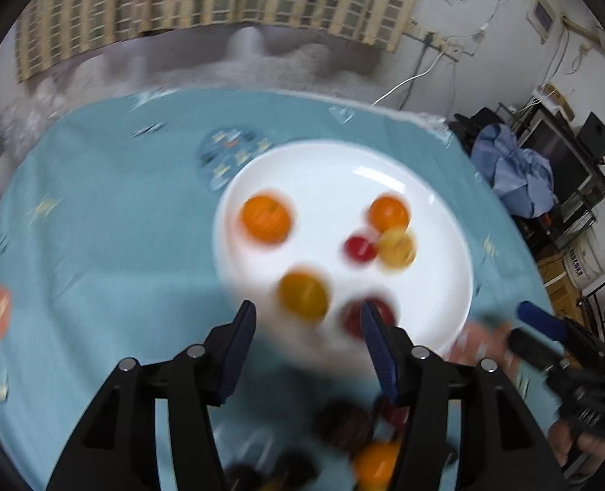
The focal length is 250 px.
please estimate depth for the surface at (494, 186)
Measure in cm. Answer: About 69.6 cm from the camera.
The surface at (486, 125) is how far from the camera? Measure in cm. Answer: I'd estimate 71.6 cm.
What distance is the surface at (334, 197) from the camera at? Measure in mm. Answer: 261 mm from the camera.
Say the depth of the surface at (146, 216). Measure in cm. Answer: Looks like 20.0 cm.
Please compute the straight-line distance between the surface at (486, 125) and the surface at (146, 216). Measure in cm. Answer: Straight line: 115.8 cm.
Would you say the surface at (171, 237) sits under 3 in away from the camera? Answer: Nope
